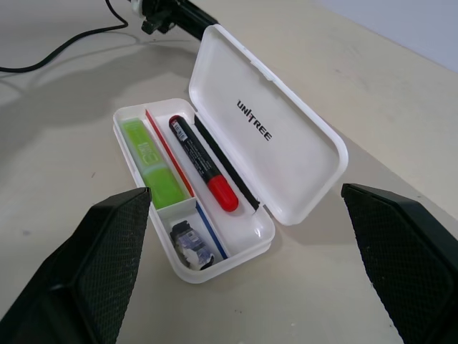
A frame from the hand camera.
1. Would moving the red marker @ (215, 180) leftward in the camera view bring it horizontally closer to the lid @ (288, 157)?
no
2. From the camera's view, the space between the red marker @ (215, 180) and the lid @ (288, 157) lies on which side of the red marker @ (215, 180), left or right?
right
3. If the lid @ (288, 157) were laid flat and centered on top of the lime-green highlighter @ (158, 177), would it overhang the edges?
yes
